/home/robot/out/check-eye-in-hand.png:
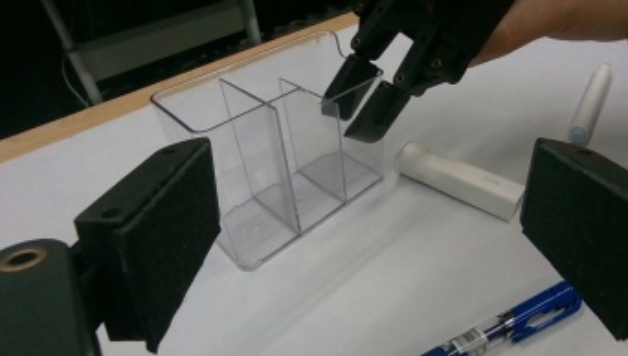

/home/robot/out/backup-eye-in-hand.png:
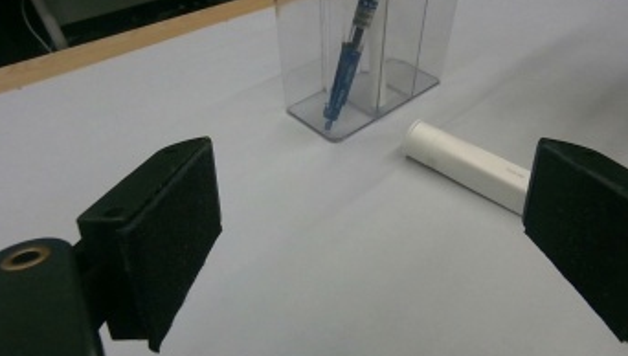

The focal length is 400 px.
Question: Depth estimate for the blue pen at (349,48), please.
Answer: 0.241 m

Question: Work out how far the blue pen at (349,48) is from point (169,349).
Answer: 0.187 m

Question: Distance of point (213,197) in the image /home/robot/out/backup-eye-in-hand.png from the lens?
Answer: 0.100 m

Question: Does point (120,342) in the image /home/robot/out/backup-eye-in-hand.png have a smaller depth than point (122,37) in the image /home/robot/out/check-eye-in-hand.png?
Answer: yes

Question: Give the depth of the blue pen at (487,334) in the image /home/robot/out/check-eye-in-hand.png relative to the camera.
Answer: 0.188 m

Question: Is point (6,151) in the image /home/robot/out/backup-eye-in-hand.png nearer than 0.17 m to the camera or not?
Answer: no

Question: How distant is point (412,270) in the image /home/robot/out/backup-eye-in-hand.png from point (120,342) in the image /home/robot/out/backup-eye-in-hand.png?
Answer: 0.143 m

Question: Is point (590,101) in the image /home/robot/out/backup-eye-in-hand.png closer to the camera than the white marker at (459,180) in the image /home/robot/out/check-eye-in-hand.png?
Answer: no

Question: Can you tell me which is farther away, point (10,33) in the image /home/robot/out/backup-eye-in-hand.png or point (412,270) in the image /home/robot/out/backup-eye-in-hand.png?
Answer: point (10,33) in the image /home/robot/out/backup-eye-in-hand.png

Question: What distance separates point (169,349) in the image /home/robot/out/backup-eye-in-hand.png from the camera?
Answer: 0.183 m

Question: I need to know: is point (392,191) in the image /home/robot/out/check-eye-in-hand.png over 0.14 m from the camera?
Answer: yes

